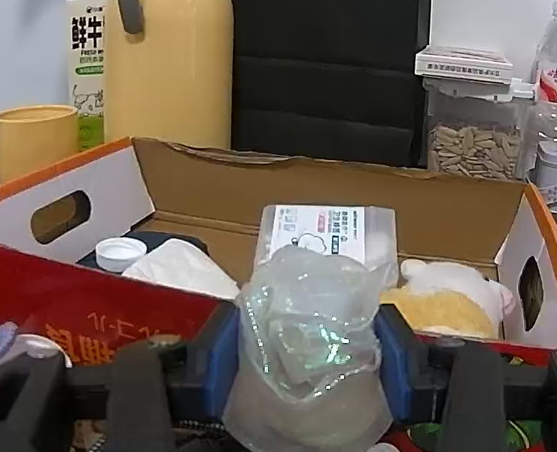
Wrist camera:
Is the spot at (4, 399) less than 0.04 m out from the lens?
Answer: No
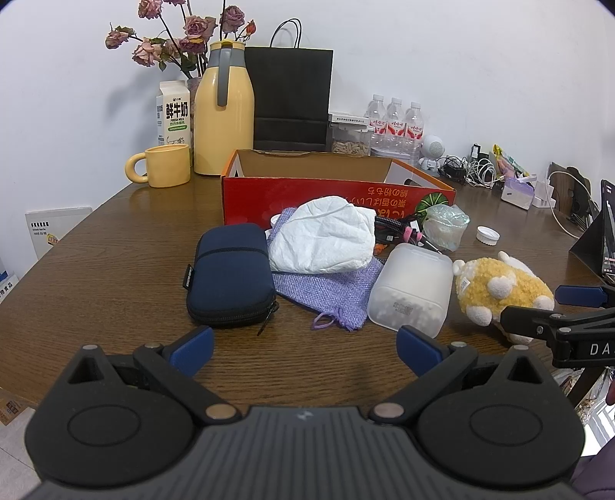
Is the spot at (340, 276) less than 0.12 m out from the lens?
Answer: No
